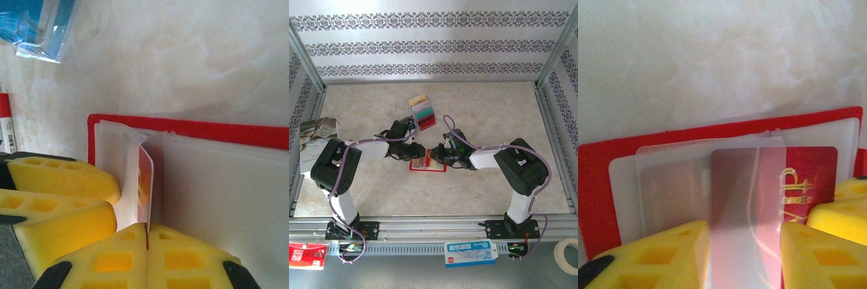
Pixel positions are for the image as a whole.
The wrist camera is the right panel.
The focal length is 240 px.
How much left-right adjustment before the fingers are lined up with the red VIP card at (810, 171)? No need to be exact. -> Roughly 0.03m to the right for the red VIP card at (810, 171).
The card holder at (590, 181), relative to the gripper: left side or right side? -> Confirmed: left.
